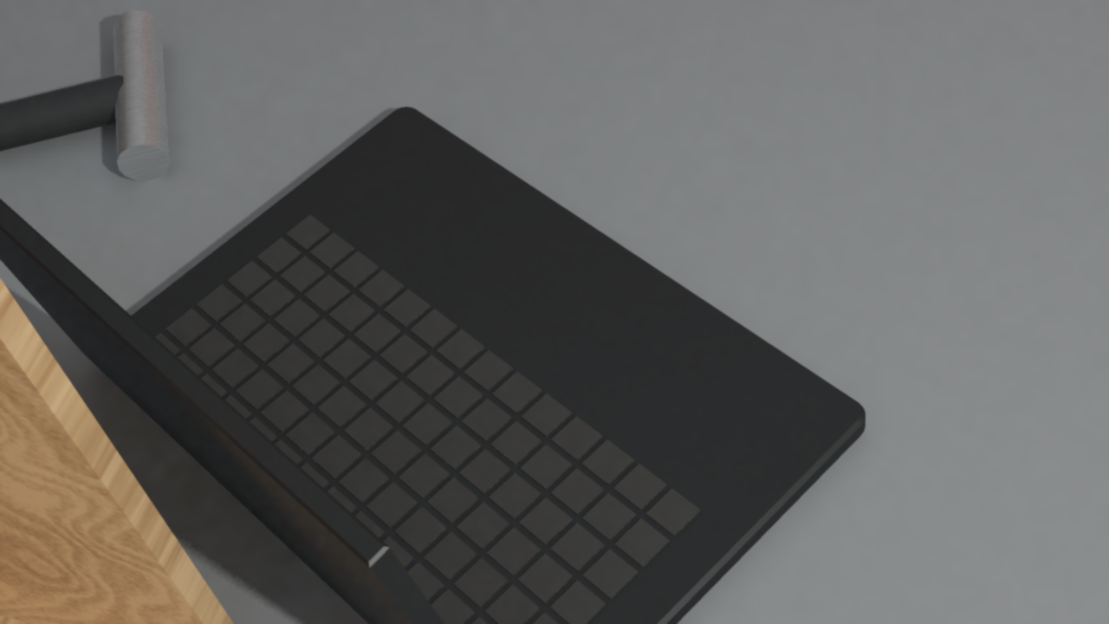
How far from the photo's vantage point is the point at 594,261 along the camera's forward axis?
741mm

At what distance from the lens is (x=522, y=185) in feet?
2.551

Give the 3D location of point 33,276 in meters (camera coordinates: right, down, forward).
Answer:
(-0.201, -0.014, 0.601)

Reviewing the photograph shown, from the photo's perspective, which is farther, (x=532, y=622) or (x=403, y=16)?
(x=403, y=16)

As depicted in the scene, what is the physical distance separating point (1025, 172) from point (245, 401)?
15.19 inches

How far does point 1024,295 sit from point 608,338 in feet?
0.621

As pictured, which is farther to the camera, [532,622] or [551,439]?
[551,439]

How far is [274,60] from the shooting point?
88.0 centimetres

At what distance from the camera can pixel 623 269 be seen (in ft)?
2.413

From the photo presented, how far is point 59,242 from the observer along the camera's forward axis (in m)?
0.817

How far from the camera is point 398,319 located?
2.413 feet

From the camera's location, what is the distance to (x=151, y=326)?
0.757 meters

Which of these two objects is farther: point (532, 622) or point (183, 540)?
point (183, 540)

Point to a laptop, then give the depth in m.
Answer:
[462,393], 0.704 m

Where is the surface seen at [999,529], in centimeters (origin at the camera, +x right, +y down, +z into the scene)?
(18.2, 8.9, 63.9)

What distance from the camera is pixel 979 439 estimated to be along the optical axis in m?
0.666

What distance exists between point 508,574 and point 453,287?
15.8 centimetres

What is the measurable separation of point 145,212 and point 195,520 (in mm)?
198
